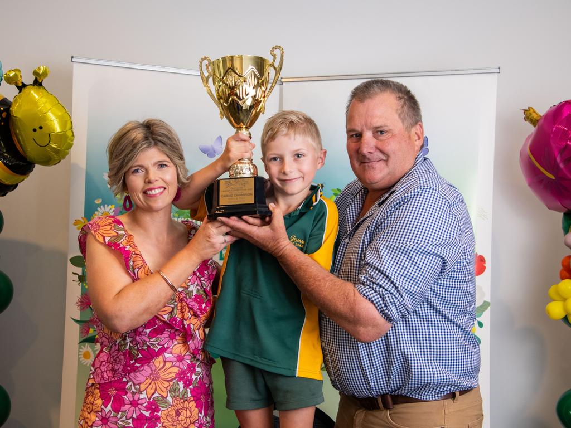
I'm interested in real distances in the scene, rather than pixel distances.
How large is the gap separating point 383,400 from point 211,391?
0.59 meters

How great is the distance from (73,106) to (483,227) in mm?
2459

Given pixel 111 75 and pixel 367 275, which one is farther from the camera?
pixel 111 75

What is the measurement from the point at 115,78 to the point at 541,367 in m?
3.20

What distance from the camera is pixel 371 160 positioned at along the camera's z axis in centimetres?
197

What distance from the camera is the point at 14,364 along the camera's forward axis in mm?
3650

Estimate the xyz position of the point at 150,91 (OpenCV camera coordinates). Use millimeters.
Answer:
(-789, -720, 3211)

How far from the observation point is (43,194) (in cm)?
366

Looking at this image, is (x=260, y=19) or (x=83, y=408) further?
(x=260, y=19)

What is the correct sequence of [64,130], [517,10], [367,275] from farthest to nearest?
[517,10] > [64,130] > [367,275]

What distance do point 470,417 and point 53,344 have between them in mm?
2833

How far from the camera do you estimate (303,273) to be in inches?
67.9

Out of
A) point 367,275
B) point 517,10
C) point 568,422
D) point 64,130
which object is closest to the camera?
point 367,275

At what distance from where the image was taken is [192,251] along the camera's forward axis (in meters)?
1.75

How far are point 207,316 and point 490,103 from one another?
2.15 metres

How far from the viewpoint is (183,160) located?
1934mm

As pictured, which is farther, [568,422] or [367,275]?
[568,422]

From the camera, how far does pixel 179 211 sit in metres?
3.31

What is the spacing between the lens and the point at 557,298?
8.75ft

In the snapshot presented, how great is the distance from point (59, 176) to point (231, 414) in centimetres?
191

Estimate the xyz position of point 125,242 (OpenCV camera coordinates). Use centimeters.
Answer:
(-52, 9, 178)

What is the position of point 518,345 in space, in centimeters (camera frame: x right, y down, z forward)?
(152, 86, 356)

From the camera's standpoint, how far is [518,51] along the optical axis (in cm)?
353
